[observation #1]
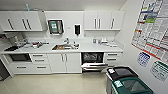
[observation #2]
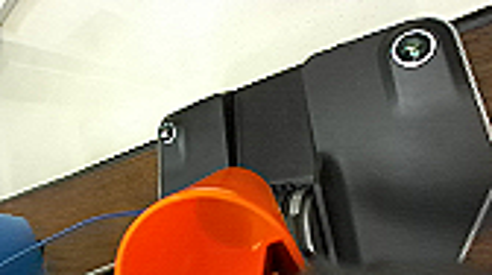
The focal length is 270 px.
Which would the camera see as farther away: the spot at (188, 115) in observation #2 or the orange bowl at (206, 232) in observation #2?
The spot at (188, 115) in observation #2 sits farther back.

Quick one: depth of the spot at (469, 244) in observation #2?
Somewhere near 33.3 centimetres.

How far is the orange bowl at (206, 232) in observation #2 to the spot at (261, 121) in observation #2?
Around 42.7 centimetres, point to point.

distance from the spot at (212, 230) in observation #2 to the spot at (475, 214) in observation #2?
It comes to 35.7 centimetres.

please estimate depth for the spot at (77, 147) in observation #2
Maybe 122.4 centimetres.

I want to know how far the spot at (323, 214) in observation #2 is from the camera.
About 38.7 centimetres from the camera.

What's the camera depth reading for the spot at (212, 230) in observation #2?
Maybe 16.6 centimetres.

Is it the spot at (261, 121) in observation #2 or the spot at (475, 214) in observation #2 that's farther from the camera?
The farther one is the spot at (261, 121) in observation #2.

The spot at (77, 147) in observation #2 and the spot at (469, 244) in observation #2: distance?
I get 138.8 centimetres.

